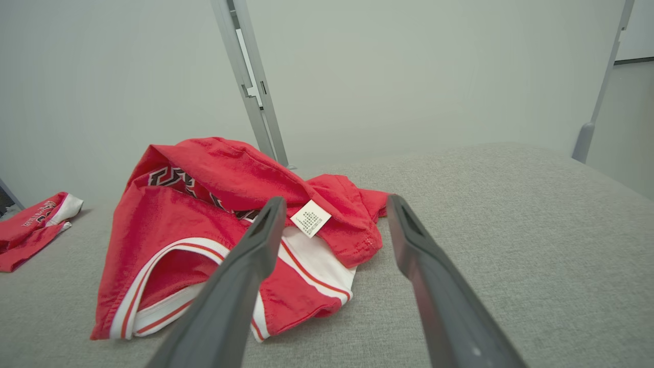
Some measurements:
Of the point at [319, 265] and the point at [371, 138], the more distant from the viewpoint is the point at [371, 138].
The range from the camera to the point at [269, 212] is 9.7 cm.
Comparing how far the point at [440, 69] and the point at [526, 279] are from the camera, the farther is the point at [440, 69].
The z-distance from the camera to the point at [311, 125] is 75.0 cm.
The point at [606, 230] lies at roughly 23.8 cm from the camera.
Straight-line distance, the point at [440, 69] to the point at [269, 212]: 73.1 cm.
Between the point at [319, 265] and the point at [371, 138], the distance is 58.9 cm.
